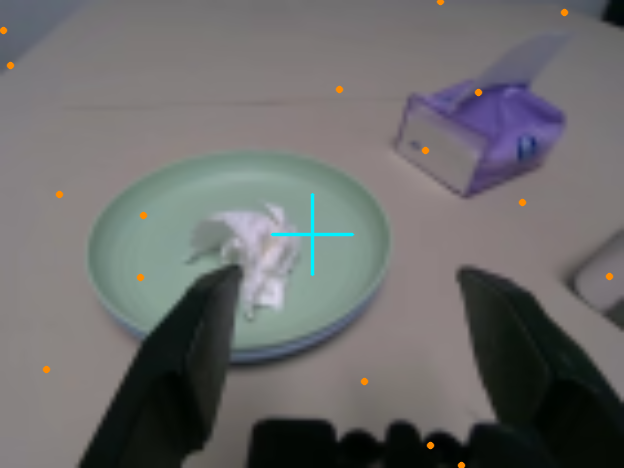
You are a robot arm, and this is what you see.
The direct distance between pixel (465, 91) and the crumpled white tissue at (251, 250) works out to 22 cm.
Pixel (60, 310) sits 22 cm from the camera.
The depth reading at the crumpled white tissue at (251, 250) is 20 cm.
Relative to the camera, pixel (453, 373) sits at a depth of 21 cm.
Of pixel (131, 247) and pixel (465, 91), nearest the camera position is pixel (131, 247).
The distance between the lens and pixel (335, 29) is 73 cm.
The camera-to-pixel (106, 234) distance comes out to 23 cm.
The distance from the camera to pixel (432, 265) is 27 cm.
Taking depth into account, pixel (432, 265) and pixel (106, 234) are 21 cm apart.
